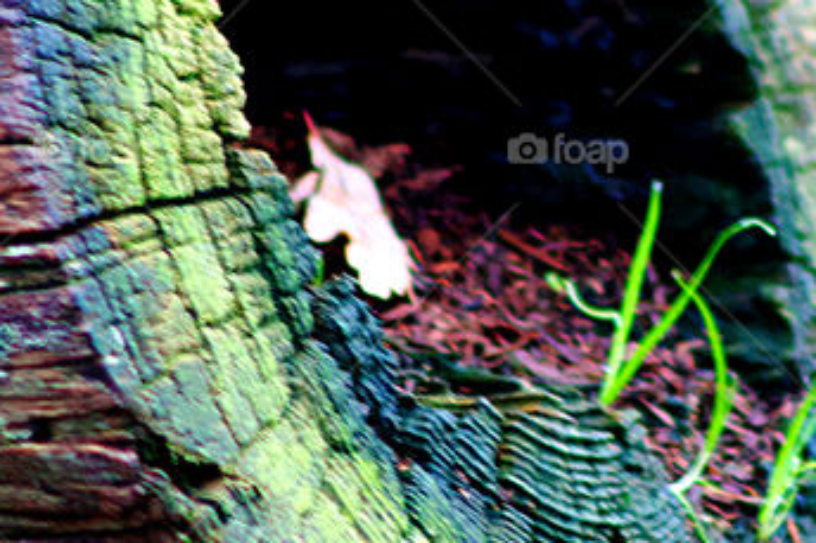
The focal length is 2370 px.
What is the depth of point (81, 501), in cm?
42.7
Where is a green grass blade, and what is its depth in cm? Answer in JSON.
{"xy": [632, 295], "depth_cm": 50.4}
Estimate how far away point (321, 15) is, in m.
0.573
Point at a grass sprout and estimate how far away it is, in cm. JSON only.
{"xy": [636, 285], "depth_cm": 49.7}
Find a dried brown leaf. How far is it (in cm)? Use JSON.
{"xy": [352, 219], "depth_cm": 52.7}
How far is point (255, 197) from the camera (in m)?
0.466
